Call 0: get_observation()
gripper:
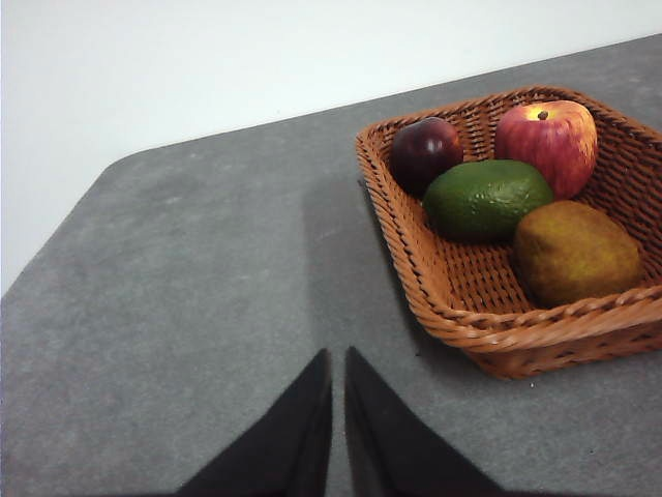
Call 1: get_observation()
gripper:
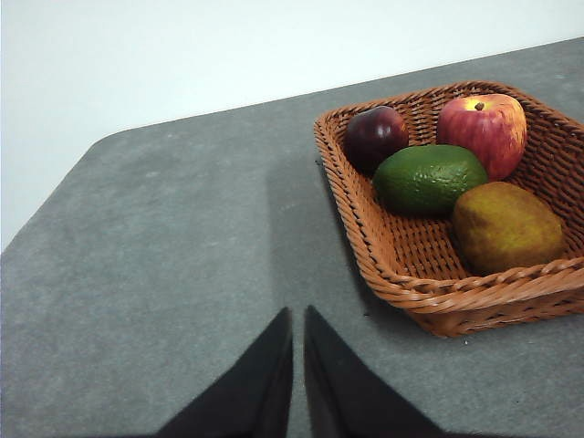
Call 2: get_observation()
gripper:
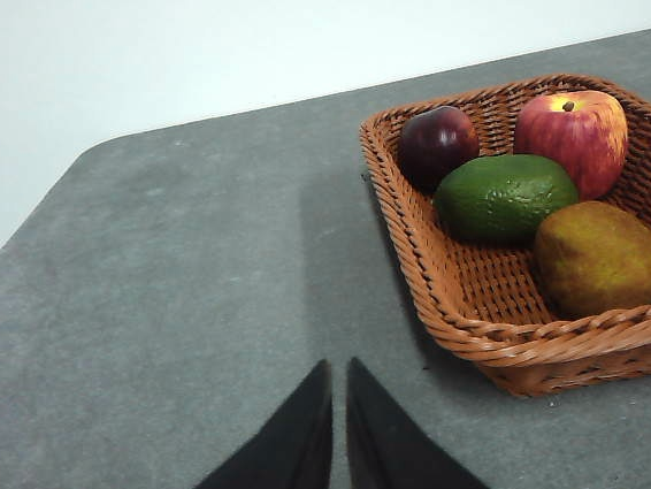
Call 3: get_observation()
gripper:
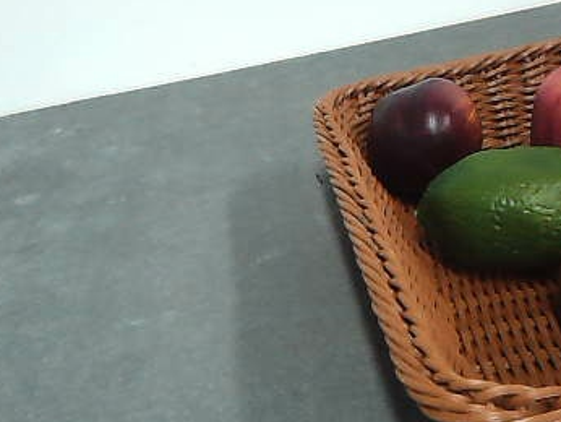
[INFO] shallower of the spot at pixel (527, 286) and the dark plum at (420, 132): the spot at pixel (527, 286)
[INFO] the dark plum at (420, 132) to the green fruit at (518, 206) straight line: 3.5 inches
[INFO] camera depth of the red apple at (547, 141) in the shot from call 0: 12.8 inches
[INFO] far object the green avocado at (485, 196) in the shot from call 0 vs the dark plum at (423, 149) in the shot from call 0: the dark plum
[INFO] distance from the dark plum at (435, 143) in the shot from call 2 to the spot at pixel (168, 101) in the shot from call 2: 17.5 inches
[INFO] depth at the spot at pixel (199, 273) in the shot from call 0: 15.5 inches
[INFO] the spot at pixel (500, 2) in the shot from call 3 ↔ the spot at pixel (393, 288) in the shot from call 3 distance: 21.4 inches
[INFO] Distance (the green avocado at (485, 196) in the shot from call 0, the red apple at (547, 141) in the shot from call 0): 2.6 inches
